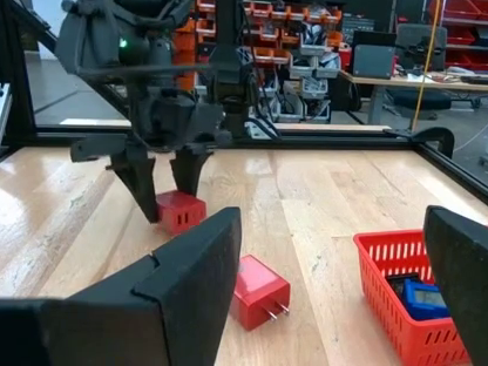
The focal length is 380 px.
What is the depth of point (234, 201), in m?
0.520
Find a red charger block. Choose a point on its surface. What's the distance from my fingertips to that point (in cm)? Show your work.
Where the fingertips would meet: at (331, 220), depth ~ 10.9 cm
Red charger block: at (261, 302), depth ~ 30.6 cm
Ahead = object depth - fingertip depth = 30.6 - 10.9 = 19.7 cm
Right of the fingertips ~ -3.8 cm
Down from the fingertips ~ 10.0 cm
Total distance = sqrt(ahead**2 + right**2 + down**2) = sqrt(19.7**2 + (-3.8)**2 + 10.0**2) = 22.4 cm
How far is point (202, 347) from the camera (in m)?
0.076
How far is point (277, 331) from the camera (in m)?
0.309
